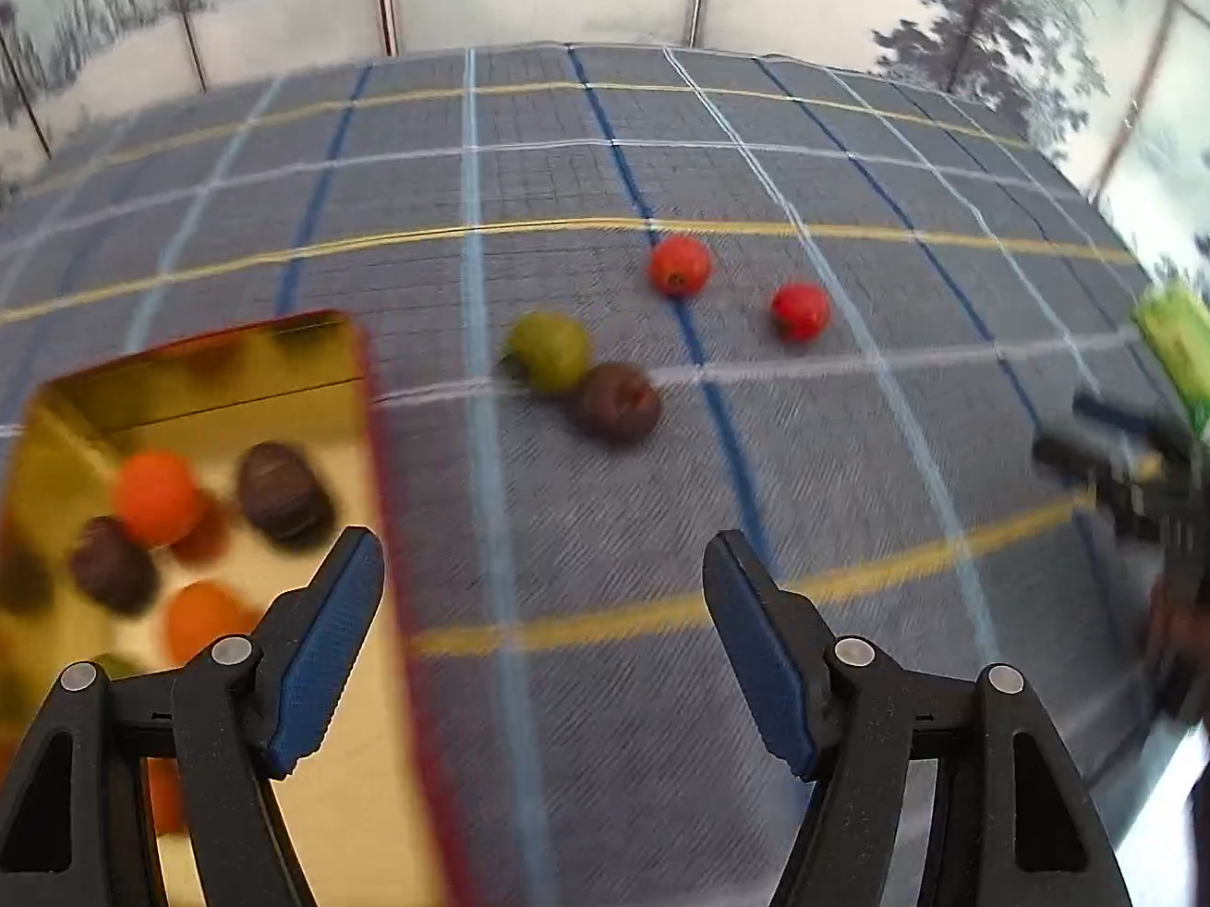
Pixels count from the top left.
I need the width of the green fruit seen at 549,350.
Something like 0.037 meters.
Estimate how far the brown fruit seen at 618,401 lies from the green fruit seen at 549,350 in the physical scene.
0.035 meters or so.
